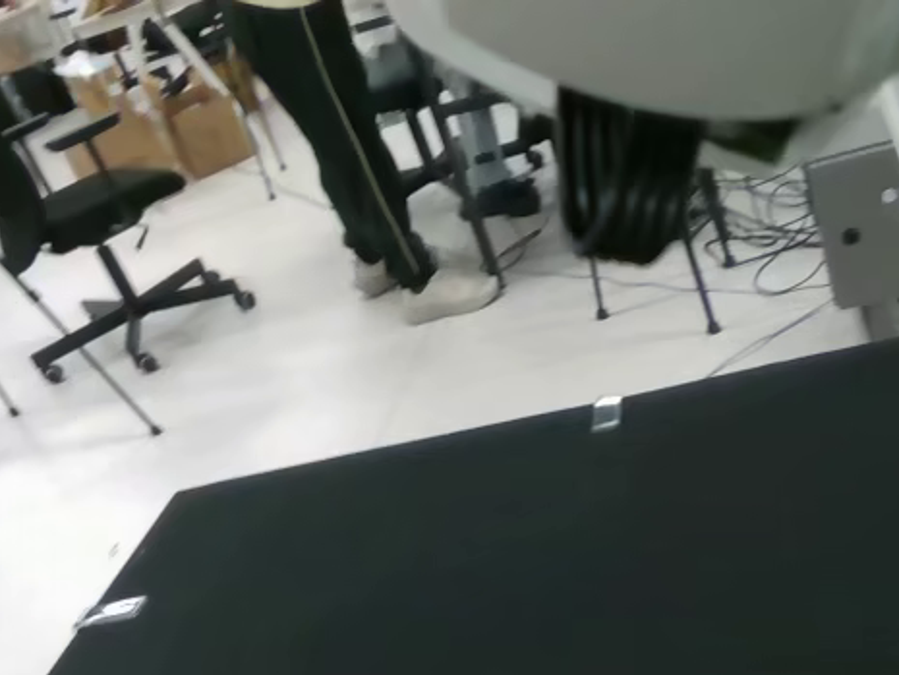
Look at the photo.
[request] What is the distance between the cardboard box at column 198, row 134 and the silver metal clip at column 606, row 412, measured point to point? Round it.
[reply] 468 cm
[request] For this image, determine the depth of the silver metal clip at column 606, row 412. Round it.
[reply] 82 cm
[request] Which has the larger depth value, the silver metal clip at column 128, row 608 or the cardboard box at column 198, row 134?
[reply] The cardboard box
